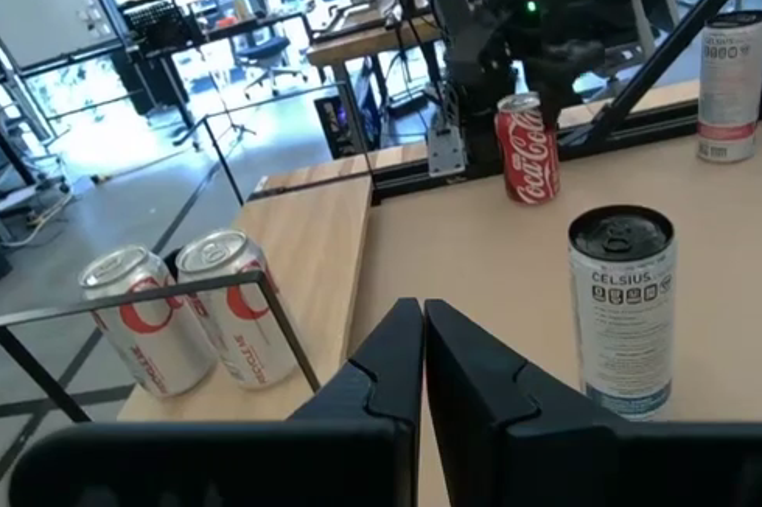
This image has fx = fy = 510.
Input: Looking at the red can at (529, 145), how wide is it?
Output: 5.9 centimetres.
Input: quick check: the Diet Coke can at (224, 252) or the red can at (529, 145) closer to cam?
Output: The Diet Coke can.
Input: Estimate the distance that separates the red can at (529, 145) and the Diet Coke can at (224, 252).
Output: 37.2 centimetres.
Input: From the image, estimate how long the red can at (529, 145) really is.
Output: 13.4 centimetres.
